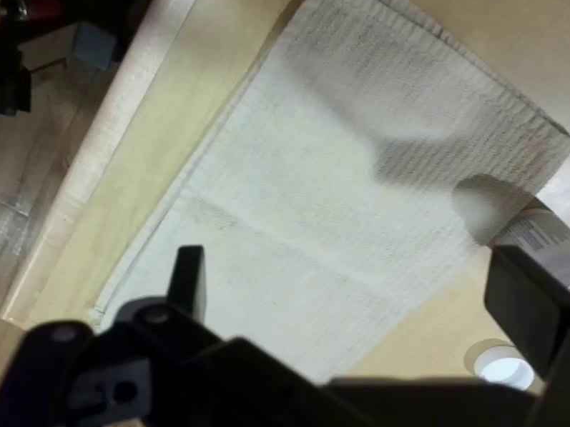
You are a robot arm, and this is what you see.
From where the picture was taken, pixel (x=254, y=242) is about 418 millimetres away.
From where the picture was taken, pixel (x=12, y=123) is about 1215 millimetres away.
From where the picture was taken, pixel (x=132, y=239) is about 424 millimetres away.
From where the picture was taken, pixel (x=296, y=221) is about 409 millimetres away.
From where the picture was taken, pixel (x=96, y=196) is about 408 millimetres away.
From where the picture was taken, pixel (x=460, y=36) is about 353 millimetres away.
